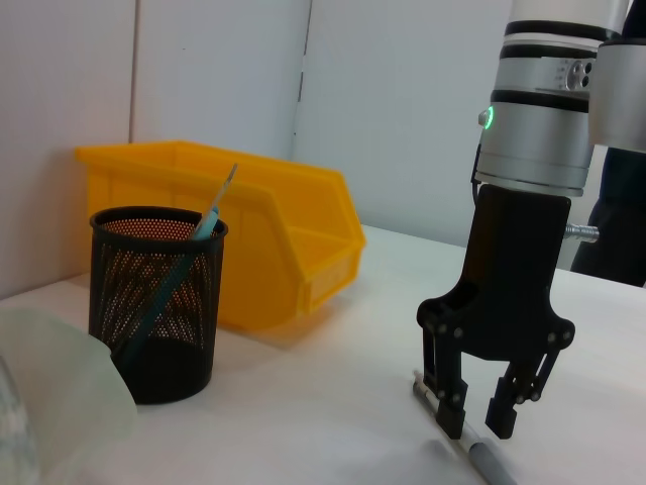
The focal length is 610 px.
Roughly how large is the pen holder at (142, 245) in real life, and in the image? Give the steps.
Physical size ≈ 13.0 cm
Opposite edges: (156, 403), (158, 207)
Size in pixels = √((158 - 156)² + (403 - 207)²) = 196 px
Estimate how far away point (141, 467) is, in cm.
32.0
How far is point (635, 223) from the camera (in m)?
1.553
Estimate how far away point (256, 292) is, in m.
0.473
